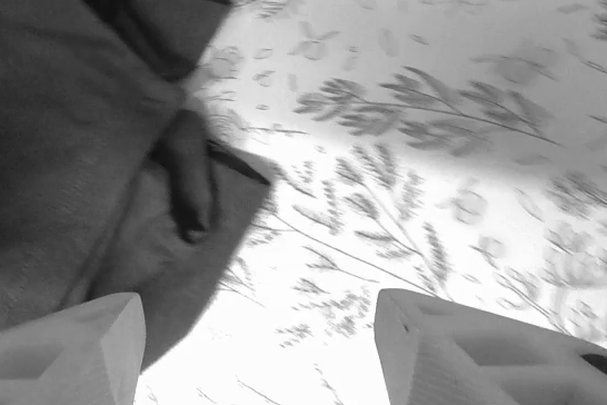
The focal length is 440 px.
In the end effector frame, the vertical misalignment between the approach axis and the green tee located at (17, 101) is 0.3 inches up.
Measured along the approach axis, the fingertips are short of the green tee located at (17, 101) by 4.5 inches.
